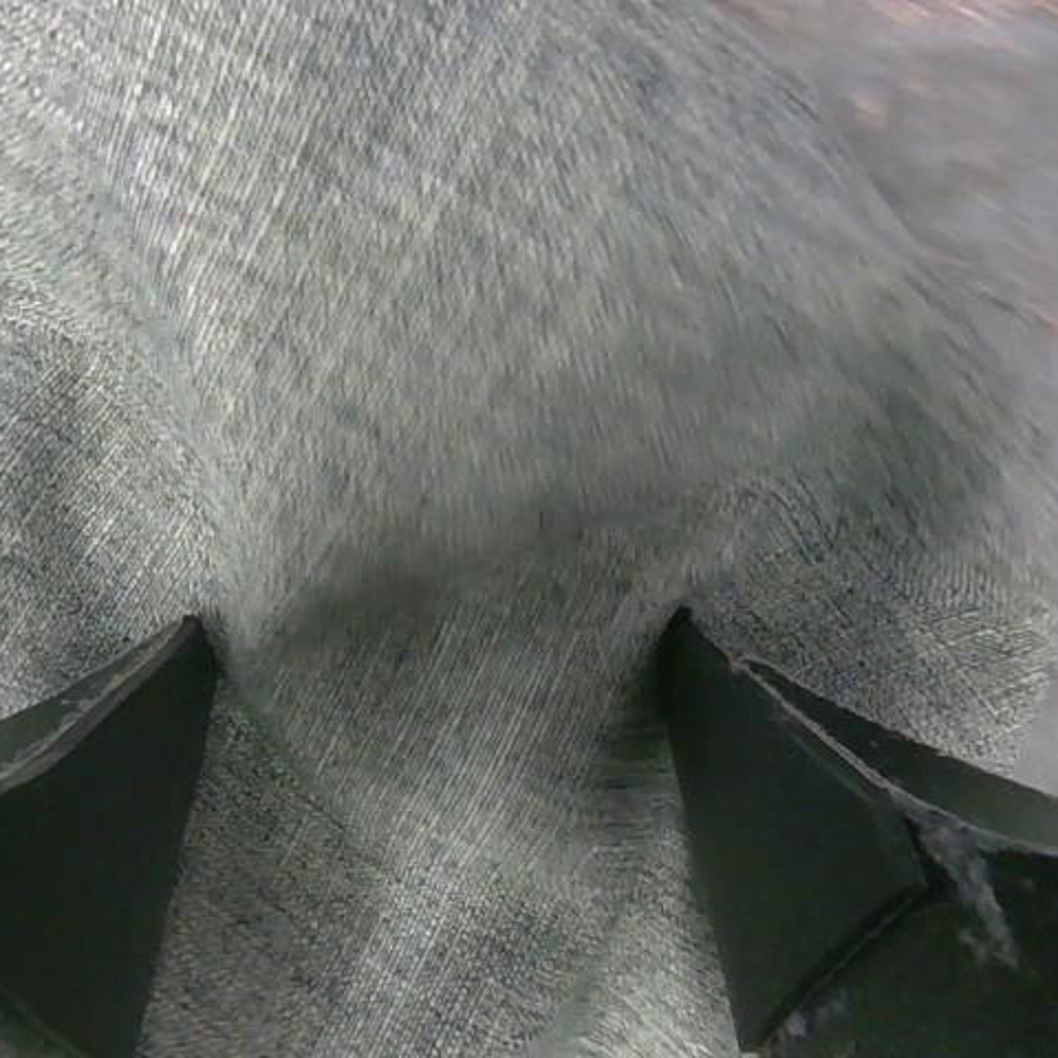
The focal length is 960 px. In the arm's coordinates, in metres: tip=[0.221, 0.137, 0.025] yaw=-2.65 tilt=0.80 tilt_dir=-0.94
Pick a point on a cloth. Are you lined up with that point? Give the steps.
Cloth: at (393, 331)
Going straight down, the gripper lands at: (434, 639)
Offset right in the picture ≈ -0.004 m
Offset up in the picture ≈ 0.046 m
Picture right, in the arm's axes = (cos(yaw), sin(yaw)) = (cos(-2.65), sin(-2.65)) = (-0.882, -0.472)
Picture up, in the arm's axes = (-sin(yaw), cos(yaw)) = (0.472, -0.882)
Move = offset right · picture right + offset up · picture up = -0.004 · (-0.882, -0.472) + 0.046 · (0.472, -0.882) = (0.025, -0.039) m
Target = tip + move = (0.221, 0.137) + (0.025, -0.039) = (0.246, 0.098) m
Distance to move = √(0.025² + (-0.039)²) = 0.046 m
Lined up (within 0.02 m)? 0.046 ≥ 0.02, so no
